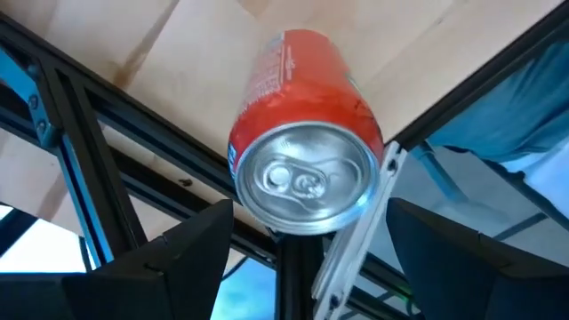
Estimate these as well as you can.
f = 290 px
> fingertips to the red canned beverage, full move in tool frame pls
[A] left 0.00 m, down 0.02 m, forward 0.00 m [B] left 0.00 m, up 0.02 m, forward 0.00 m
[B]
